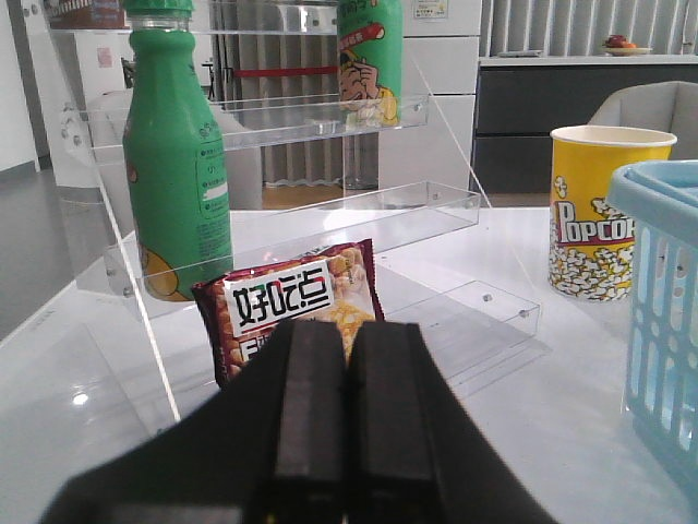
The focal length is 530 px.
In the actual world, pixel (144, 257) is how far from pixel (666, 85)? Roughly is fine. Reply in plain English. Answer: It's about 170 cm.
how far away is pixel (666, 85) from the camera in this shot
Roughly is fine. Reply in plain English. Answer: Somewhere near 160 cm.
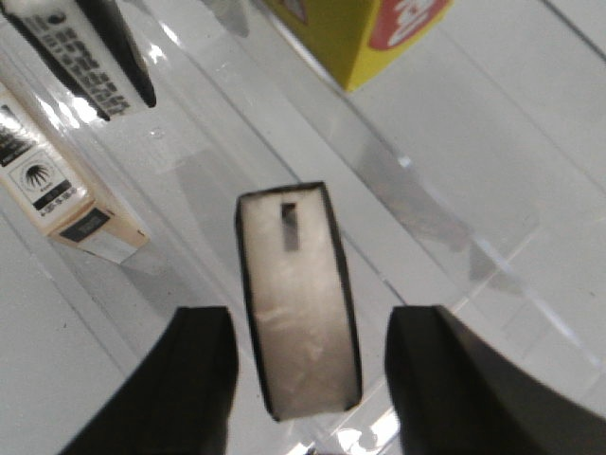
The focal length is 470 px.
In the actual world, pixel (99, 245) is how far from pixel (436, 176)? Roughly is fine. Reply in plain English. Answer: It's about 19 cm.
how far away is pixel (481, 365) from the camera in this shot
Roughly is fine. Reply in plain English. Answer: Somewhere near 9 cm.
